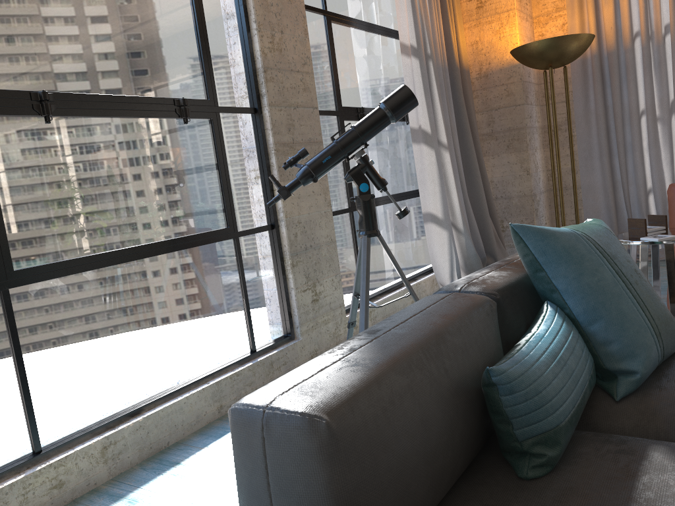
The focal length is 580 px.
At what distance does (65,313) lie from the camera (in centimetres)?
220

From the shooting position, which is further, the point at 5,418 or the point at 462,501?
the point at 5,418

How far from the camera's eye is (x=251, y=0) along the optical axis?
3.03 metres

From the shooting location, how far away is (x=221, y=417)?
2.72m

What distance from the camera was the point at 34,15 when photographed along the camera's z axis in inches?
84.3

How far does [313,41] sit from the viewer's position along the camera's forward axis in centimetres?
357

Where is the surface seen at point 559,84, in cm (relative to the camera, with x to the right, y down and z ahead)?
(205, -155, 540)

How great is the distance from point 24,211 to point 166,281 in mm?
674

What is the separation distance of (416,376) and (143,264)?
1.72m

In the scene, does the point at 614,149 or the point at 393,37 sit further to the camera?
the point at 614,149

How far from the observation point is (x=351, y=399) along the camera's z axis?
0.94m

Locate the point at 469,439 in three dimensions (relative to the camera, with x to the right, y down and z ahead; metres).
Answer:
(0.27, 0.38, 1.20)

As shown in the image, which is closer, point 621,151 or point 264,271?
point 264,271

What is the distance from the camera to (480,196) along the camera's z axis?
187 inches

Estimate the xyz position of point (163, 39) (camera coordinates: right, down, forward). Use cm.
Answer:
(-78, -96, 262)

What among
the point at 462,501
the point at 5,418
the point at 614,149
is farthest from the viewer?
the point at 614,149

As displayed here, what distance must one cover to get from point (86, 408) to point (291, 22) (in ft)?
7.44

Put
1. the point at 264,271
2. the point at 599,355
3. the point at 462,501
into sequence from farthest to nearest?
the point at 264,271 > the point at 599,355 > the point at 462,501

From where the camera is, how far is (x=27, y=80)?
2.11m

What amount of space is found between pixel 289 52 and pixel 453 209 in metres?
1.83

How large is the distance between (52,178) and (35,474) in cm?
105

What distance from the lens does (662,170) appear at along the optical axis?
4813mm

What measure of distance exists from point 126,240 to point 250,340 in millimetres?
881
